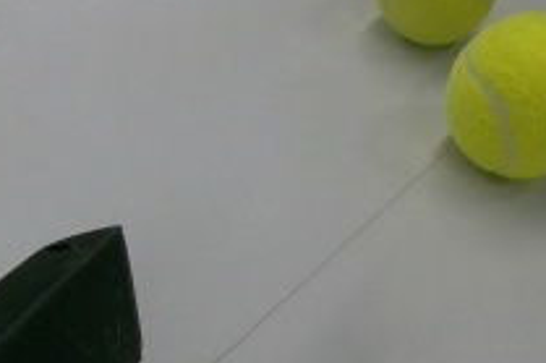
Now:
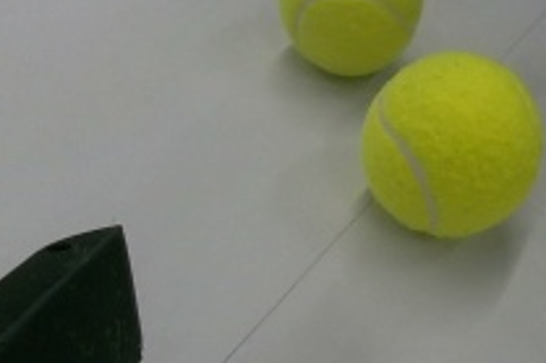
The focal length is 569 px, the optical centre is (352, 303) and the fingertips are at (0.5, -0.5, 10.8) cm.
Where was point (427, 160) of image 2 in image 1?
[508, 99]
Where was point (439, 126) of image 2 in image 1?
[521, 69]
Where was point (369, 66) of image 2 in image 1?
[452, 35]
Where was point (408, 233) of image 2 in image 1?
[482, 174]
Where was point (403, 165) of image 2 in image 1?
[486, 104]
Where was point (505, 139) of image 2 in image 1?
out of view
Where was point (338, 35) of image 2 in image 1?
[425, 4]
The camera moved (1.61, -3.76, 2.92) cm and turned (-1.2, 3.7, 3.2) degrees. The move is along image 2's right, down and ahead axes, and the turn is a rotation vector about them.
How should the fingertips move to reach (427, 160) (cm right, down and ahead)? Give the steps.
Match in image 1: (508, 99)
Lens distortion: small
Corrected for the turn = (508, 99) rotated by (1.2, -3.7, -3.2) degrees = (458, 81)
Parallax in y = 81 − 160 = -79 px
Pixels from centre = 81 − 303 = -222 px
Depth = (focal length × move down − pixels from centre × move ahead) ÷ parallax = (569 × (-3.76) − (-222) × 2.92) ÷ (-79) = (-2139.44 − (-648.24)) ÷ (-79) = -1491.2 ÷ (-79) = 18.9 cm
Right of the camera = (x − centre x) × depth ÷ focal length = (427 − 352) × 18.9 ÷ 569 = 2.5 cm
Down from the camera = (y − centre y) × depth ÷ focal length = (160 − 303) × 18.9 ÷ 569 = -4.7 cm
From the fingertips = (right, down, depth) − fingertips = (2.5, -4.7, 18.9) − (0.5, -0.5, 10.8) = (2.0, -4.2, 8.1) cm
Between the fingers? no
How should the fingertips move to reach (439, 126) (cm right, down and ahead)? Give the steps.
Match in image 1: (521, 69)
Lens distortion: small
Corrected for the turn = (521, 69) rotated by (1.2, -3.7, -3.2) degrees = (470, 51)
Parallax in y = 51 − 126 = -75 px
Pixels from centre = 51 − 303 = -252 px
Depth = (focal length × move down − pixels from centre × move ahead) ÷ parallax = (569 × (-3.76) − (-252) × 2.92) ÷ (-75) = (-2139.44 − (-735.84)) ÷ (-75) = -1403.6 ÷ (-75) = 18.7 cm
Right of the camera = (x − centre x) × depth ÷ focal length = (439 − 352) × 18.7 ÷ 569 = 2.9 cm
Down from the camera = (y − centre y) × depth ÷ focal length = (126 − 303) × 18.7 ÷ 569 = -5.8 cm
From the fingertips = (right, down, depth) − fingertips = (2.9, -5.8, 18.7) − (0.5, -0.5, 10.8) = (2.4, -5.3, 7.9) cm
Between the fingers? no
